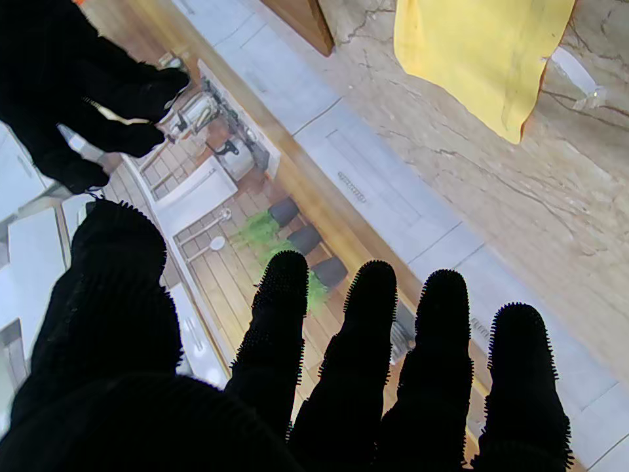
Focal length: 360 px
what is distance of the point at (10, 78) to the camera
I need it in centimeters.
22.3 cm, roughly.
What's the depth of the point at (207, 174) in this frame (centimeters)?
Depth: 77.9 cm.
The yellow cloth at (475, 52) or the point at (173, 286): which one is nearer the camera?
The yellow cloth at (475, 52), by the look of it.
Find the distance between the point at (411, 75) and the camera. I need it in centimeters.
Roughly 38.0 cm from the viewpoint.
